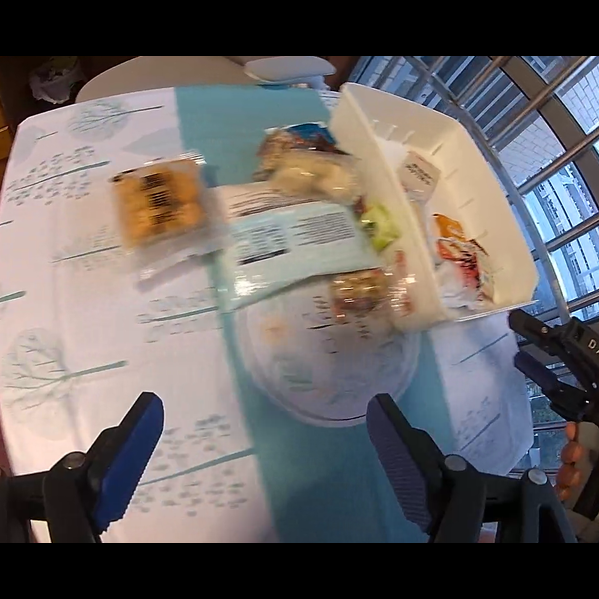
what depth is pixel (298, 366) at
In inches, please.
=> About 11.1 inches.
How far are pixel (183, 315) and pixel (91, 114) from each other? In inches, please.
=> About 12.2 inches.
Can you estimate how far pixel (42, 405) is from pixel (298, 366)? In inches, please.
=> About 9.2 inches.
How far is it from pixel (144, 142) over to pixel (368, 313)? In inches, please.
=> About 12.7 inches.
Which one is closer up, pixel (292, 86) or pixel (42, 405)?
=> Pixel (42, 405).
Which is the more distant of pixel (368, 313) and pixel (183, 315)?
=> Pixel (368, 313).
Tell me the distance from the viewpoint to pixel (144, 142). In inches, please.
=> About 12.0 inches.
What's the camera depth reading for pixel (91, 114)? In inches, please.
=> About 11.6 inches.
